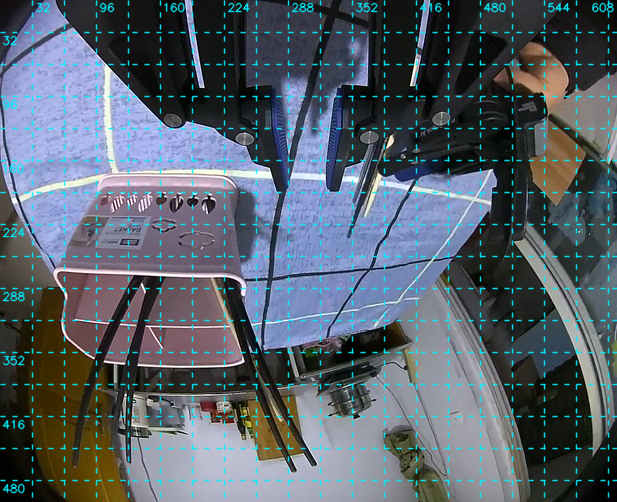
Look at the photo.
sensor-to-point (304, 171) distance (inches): 7.8
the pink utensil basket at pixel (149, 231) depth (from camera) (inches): 4.7
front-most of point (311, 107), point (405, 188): point (311, 107)
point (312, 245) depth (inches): 10.7
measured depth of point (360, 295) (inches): 15.9
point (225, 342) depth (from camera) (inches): 6.6
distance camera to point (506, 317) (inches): 72.1
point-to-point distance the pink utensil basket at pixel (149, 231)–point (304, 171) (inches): 5.2
